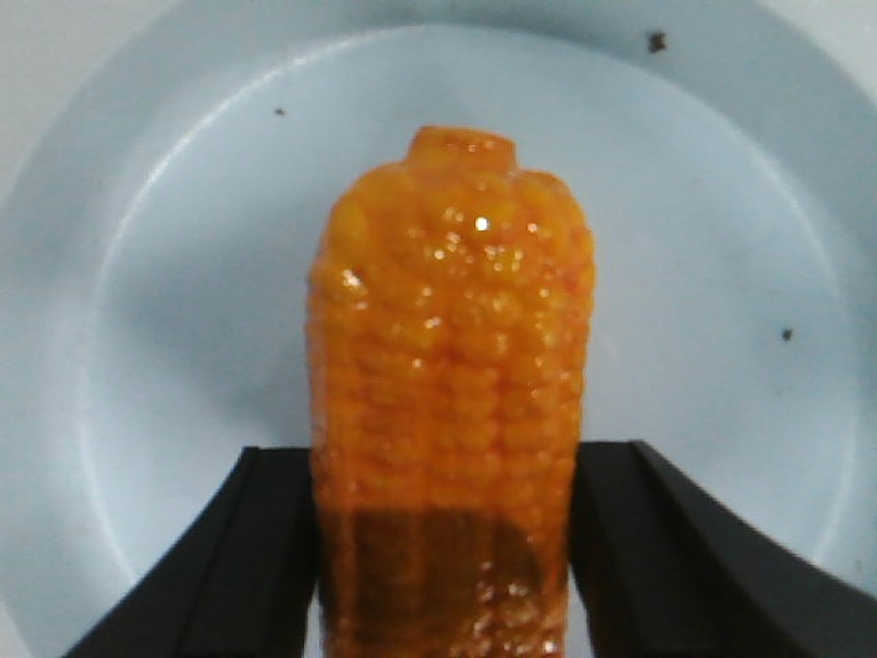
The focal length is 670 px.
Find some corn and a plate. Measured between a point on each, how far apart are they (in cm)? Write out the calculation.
Corn: at (448, 302), depth ≈ 8.9 cm
Plate: at (166, 211), depth ≈ 13.3 cm
Offset across the image ≈ 5.7 cm
Depth offset = 13.3 − 8.9 = 4.4 cm
Total distance = √(offset across the image² + depth offset²) = √(5.7² + 4.4²) = 7.2 cm
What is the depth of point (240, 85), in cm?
13.1
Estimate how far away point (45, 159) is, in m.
0.14
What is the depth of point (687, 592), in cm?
8.1
